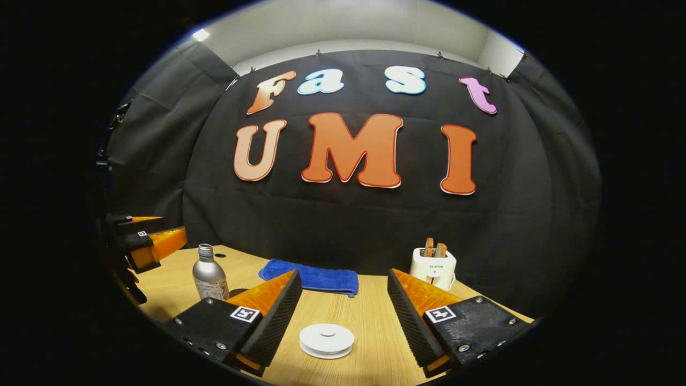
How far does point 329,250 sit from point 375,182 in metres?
0.34

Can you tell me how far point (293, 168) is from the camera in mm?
652

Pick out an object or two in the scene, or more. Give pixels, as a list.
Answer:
- teacup lid (326, 340)

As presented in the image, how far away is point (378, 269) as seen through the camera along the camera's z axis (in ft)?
1.97

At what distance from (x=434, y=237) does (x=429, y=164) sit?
1.010ft

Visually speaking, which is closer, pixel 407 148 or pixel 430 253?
pixel 430 253

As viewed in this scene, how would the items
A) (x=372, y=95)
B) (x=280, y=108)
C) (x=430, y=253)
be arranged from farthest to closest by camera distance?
(x=280, y=108) > (x=372, y=95) > (x=430, y=253)

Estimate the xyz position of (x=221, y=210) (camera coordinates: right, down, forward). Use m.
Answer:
(-0.632, 0.073, 0.711)

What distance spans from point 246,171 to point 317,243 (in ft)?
1.60

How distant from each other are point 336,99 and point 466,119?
592 millimetres

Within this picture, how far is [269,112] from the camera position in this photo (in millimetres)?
703

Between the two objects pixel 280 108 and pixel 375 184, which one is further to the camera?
pixel 280 108

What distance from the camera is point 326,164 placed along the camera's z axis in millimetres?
631

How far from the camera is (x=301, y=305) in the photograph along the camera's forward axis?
368mm

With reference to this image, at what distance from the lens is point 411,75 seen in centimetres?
60.7

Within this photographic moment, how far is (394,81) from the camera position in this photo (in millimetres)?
617

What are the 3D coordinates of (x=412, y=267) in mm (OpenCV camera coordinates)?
(195, 225, 425)

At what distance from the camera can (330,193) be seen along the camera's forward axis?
62.7cm
